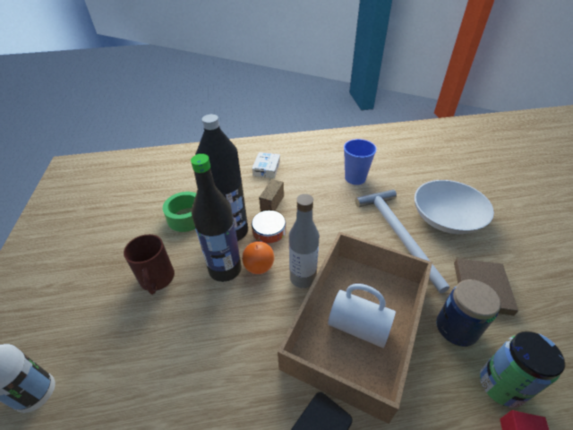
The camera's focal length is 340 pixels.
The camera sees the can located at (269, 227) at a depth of 0.829 m.
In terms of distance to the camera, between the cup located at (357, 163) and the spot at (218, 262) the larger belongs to the cup located at (357, 163).
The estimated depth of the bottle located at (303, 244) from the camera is 0.646 m.
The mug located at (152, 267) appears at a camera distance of 0.697 m.
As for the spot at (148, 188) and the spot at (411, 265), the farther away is the spot at (148, 188).
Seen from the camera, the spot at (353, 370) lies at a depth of 0.616 m.
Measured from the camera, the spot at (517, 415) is 0.521 m away.
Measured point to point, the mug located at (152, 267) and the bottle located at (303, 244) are 0.313 m apart.
